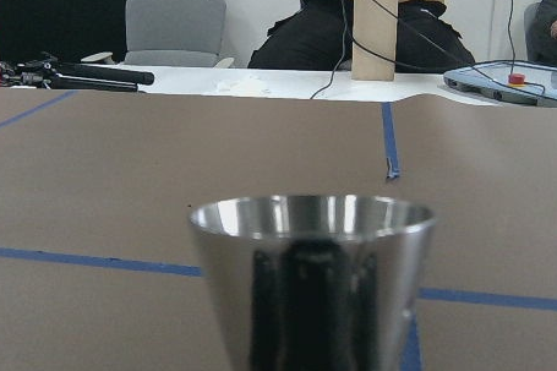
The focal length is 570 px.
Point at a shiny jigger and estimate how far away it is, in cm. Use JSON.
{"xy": [312, 277], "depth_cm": 16.8}
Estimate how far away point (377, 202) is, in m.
0.240
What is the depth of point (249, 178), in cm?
45.5
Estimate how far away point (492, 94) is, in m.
1.090
